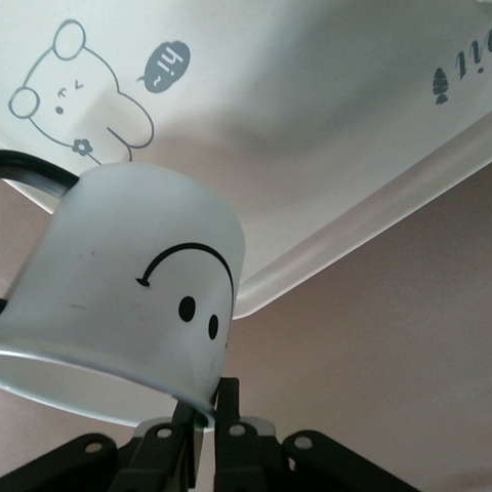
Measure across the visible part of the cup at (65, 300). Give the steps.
Real span ≈ 9.5 cm
Endpoints: (46, 403), (91, 169)
Span in the image = sqrt((91 - 46)^2 + (403 - 169)^2) = 238 px
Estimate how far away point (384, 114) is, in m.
0.197
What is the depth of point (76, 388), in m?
0.165
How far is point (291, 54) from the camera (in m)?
0.182
